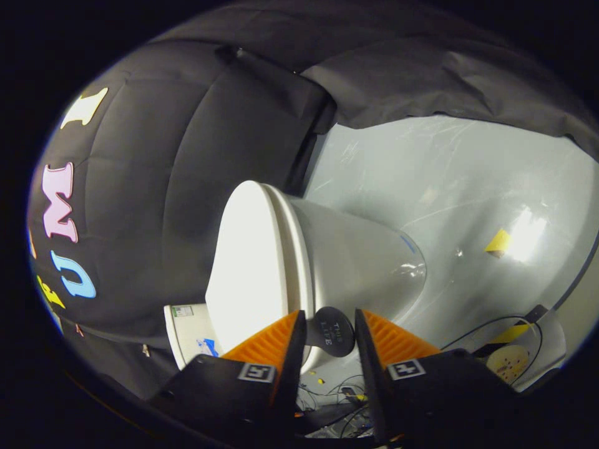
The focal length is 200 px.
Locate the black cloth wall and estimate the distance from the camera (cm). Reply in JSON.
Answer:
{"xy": [175, 206], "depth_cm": 70.2}

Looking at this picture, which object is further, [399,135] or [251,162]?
[251,162]

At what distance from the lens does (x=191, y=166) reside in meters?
0.66

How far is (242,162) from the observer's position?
780 mm

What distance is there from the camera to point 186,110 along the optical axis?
51.2cm

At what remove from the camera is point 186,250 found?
2.728 feet

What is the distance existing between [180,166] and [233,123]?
0.27 m

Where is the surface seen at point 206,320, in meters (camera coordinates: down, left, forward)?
(0.343, 0.310, 0.518)

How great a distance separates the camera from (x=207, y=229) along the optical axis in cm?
85.4

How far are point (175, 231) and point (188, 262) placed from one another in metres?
0.21

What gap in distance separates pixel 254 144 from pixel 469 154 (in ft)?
2.50

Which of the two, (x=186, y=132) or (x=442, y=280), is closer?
(x=442, y=280)

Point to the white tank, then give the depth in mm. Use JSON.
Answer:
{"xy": [187, 333], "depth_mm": 441}

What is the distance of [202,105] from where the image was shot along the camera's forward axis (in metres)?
0.53

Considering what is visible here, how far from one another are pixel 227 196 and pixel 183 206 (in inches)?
7.97

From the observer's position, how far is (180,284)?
2.923 ft

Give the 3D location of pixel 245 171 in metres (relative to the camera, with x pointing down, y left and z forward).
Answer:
(-0.259, 0.237, 0.813)

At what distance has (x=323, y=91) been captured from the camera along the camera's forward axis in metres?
0.75

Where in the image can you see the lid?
(246, 262)

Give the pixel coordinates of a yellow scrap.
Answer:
[498,242]

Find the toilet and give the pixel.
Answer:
(362, 255)

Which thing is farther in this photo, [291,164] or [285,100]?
[291,164]

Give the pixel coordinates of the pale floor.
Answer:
[474, 206]
